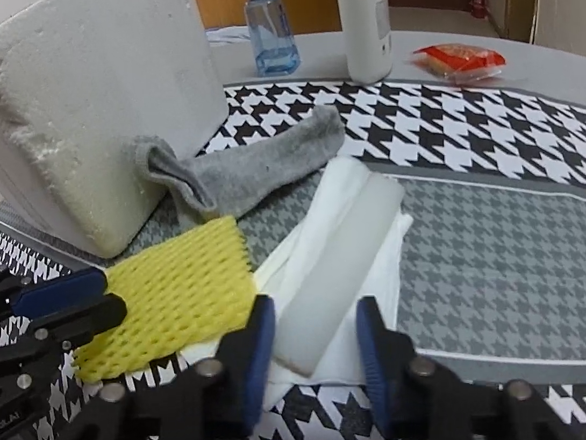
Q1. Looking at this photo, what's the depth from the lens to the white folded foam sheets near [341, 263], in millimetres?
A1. 145 mm

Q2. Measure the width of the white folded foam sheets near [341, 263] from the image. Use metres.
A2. 0.023 m

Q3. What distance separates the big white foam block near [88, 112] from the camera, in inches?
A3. 5.7 in

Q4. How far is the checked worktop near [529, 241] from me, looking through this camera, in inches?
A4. 5.8 in

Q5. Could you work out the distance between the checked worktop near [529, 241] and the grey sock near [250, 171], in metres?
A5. 0.163 m

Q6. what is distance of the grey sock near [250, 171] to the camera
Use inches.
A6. 7.6 in

